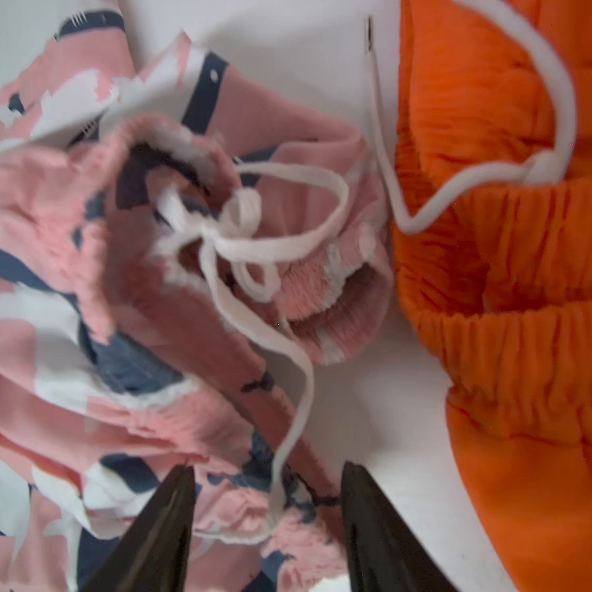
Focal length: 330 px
(1) What vertical jog, in the tool frame, puts the fingertips in line with the orange shorts at (580, 332) (inches)? Return JSON. Count up as positive.
Solution: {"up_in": 1.5}
(2) depth of the orange shorts at (580, 332)
Give it in inches. Return JSON.
Solution: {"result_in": 3.6}
(3) Estimate the left/right move needed to align the gripper with the orange shorts at (580, 332). Give it in inches. Return JSON. Use signs: + is right.
Solution: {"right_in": 3.5}
